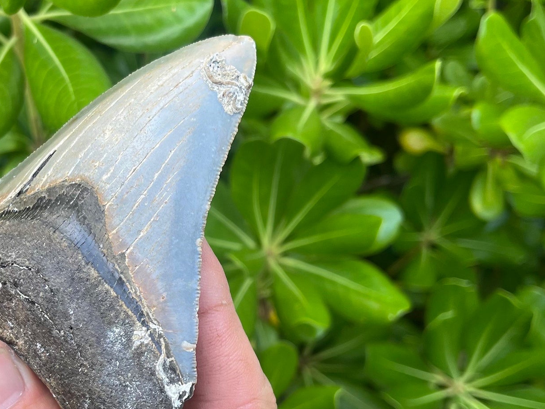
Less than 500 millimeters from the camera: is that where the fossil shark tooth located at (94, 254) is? Yes
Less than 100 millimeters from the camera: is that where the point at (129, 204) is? No
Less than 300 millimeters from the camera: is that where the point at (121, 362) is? Yes
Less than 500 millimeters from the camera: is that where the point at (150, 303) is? Yes
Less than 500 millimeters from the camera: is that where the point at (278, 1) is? Yes
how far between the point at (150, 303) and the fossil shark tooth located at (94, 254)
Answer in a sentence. A straight line from the point at (150, 303) to the fossil shark tooth located at (94, 254) would be 2.0 centimeters long.
